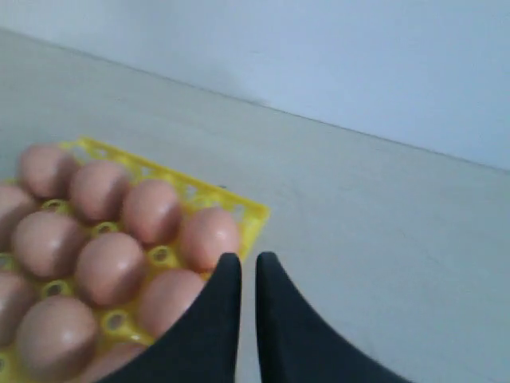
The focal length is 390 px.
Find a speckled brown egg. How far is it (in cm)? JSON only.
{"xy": [100, 185], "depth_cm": 28.3}
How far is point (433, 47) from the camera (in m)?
0.328
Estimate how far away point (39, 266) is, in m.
0.254
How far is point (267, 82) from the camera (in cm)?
42.8
